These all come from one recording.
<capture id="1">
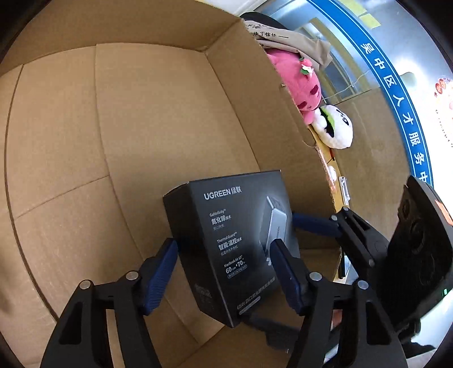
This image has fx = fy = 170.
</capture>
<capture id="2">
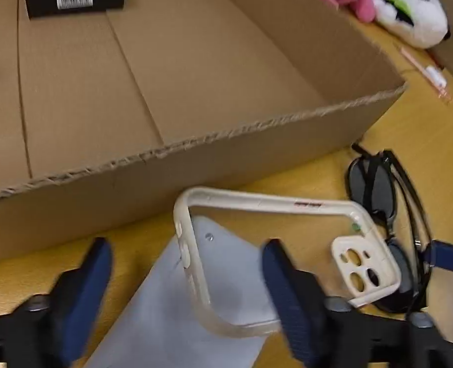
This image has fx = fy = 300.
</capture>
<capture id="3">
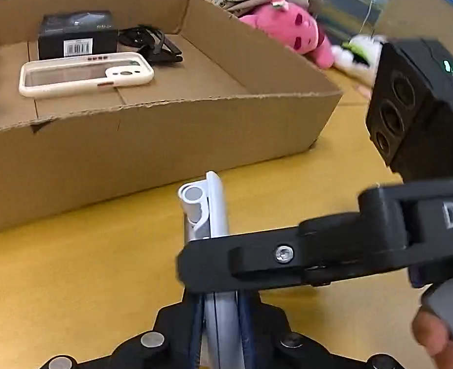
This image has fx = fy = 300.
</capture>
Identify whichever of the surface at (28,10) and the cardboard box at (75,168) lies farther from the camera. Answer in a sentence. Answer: The surface at (28,10) is deeper.
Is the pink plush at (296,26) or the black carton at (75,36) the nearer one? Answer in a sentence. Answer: The black carton is the nearer one.
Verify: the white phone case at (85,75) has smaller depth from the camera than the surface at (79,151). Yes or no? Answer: no
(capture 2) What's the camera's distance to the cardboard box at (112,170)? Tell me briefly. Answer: 9.0 centimeters or so.
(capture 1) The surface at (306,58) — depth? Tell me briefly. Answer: Maybe 32.1 centimeters.
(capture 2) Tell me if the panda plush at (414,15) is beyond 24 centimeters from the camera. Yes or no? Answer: yes
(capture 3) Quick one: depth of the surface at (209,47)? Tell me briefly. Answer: Around 42.9 centimeters.
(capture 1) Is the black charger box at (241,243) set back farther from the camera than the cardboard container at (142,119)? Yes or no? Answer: no
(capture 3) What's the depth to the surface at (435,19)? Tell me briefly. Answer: Looks like 56.8 centimeters.
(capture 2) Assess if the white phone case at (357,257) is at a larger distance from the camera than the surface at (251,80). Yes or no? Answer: no
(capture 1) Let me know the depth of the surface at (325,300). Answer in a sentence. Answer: The surface at (325,300) sits about 5.2 centimeters away.
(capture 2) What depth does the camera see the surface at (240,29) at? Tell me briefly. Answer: Roughly 30.3 centimeters.
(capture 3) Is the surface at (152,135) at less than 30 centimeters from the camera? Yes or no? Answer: yes
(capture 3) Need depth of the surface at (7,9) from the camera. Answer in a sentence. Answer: It's 28.2 centimeters away.
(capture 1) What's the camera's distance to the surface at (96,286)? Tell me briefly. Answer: 6.1 centimeters or so.
